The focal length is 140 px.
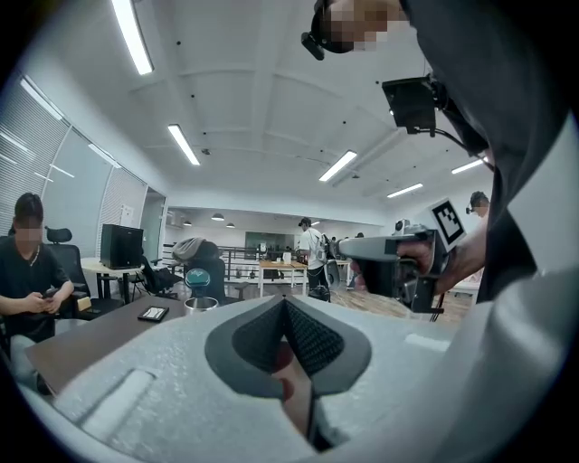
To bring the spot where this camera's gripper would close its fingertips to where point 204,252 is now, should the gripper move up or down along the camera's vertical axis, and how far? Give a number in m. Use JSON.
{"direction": "down", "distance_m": 0.179}

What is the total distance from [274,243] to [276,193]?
2.373 meters

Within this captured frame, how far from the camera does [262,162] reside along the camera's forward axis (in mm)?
3902

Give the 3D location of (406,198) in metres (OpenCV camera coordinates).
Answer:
(4.658, -1.157, 4.243)

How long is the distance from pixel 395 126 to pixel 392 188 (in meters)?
2.878

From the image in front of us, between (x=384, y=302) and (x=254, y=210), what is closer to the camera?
(x=384, y=302)

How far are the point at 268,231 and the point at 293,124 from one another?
162.82 inches

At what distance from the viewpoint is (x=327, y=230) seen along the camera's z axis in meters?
6.259

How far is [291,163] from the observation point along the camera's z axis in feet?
12.853

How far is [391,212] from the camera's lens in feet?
16.058

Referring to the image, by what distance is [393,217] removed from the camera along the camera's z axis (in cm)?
476.5

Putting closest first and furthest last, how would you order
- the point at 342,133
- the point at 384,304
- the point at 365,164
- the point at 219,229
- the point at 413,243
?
the point at 413,243 → the point at 384,304 → the point at 342,133 → the point at 365,164 → the point at 219,229

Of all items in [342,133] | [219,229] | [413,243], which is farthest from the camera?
[219,229]

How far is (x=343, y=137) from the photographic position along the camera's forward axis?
2730mm

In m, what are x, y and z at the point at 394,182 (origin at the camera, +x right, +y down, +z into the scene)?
(3.769, -1.606, 3.899)

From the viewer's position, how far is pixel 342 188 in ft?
15.862

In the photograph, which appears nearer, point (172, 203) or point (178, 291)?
point (178, 291)

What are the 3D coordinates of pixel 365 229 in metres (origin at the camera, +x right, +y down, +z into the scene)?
(3.578, 0.046, 5.735)

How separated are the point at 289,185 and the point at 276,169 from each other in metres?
0.686

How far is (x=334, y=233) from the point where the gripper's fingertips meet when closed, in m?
6.449

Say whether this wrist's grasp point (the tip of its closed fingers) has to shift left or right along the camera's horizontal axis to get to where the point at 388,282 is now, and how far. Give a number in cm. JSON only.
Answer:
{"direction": "right", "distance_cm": 13.9}

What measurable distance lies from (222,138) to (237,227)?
3478 mm

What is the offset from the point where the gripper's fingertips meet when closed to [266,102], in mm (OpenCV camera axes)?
(-395, -2480, 1959)

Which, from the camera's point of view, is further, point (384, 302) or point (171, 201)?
point (171, 201)

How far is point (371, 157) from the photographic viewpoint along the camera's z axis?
3011mm

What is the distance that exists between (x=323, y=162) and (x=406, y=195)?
4075 mm

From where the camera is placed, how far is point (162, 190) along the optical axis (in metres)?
2.925
